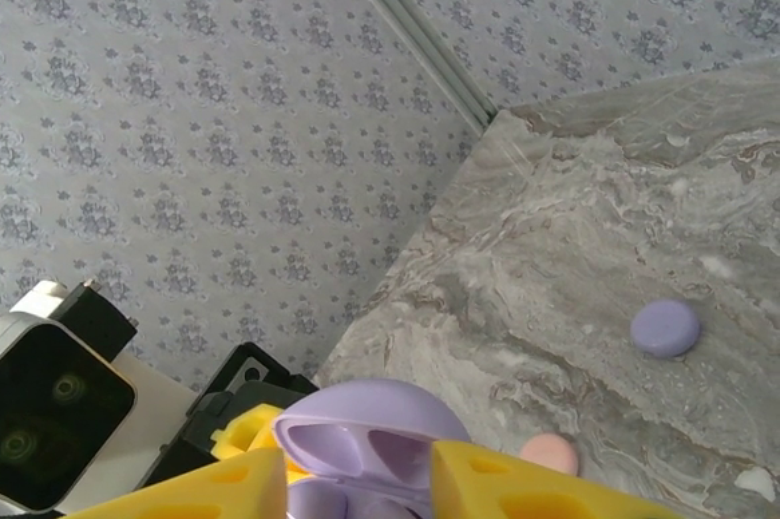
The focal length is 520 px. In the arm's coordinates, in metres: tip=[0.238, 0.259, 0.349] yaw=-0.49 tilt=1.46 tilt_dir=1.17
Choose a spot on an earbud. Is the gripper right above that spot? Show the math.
Earbud: pixel (317, 504)
Spot straight below the gripper: (396, 493)
Error right in the image: about -0.013 m
Error up in the image: about 0.000 m
Image right, in the arm's axes = (cos(yaw), sin(yaw)) = (cos(-0.49), sin(-0.49)) = (0.882, -0.471)
Image up, in the arm's axes = (-sin(yaw), cos(yaw)) = (0.471, 0.882)
Move = error right * image right + error up * image up = -0.013 * (0.882, -0.471) + 0.000 * (0.471, 0.882) = (-0.011, 0.006) m
Goal = tip + move = (0.238, 0.259) + (-0.011, 0.006) = (0.227, 0.265) m
Distance to move = sqrt((-0.011)^2 + 0.006^2) = 0.013 m
Lined up (within 0.02 m)? 0.013 < 0.02, so yes
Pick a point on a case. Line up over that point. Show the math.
Case: pixel (361, 434)
Spot straight below the gripper: (396, 493)
Error right in the image: about 0.000 m
Error up in the image: about 0.008 m
Image right, in the arm's axes = (cos(yaw), sin(yaw)) = (cos(-0.49), sin(-0.49)) = (0.882, -0.471)
Image up, in the arm's axes = (-sin(yaw), cos(yaw)) = (0.471, 0.882)
Move = error right * image right + error up * image up = 0.000 * (0.882, -0.471) + 0.008 * (0.471, 0.882) = (0.004, 0.007) m
Goal = tip + move = (0.238, 0.259) + (0.004, 0.007) = (0.242, 0.266) m
Distance to move = sqrt(0.004^2 + 0.007^2) = 0.008 m
Already lined up (within 0.02 m)? 0.008 < 0.02, so yes
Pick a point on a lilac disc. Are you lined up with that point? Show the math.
Lilac disc: pixel (665, 329)
Spot straight below the gripper: (396, 493)
Error right in the image: about 0.062 m
Error up in the image: about 0.255 m
Image right, in the arm's axes = (cos(yaw), sin(yaw)) = (cos(-0.49), sin(-0.49)) = (0.882, -0.471)
Image up, in the arm's axes = (-sin(yaw), cos(yaw)) = (0.471, 0.882)
Move = error right * image right + error up * image up = 0.062 * (0.882, -0.471) + 0.255 * (0.471, 0.882) = (0.175, 0.196) m
Goal = tip + move = (0.238, 0.259) + (0.175, 0.196) = (0.413, 0.455) m
Distance to move = sqrt(0.175^2 + 0.196^2) = 0.263 m
Lined up (within 0.02 m)? 0.263 >= 0.02, so no
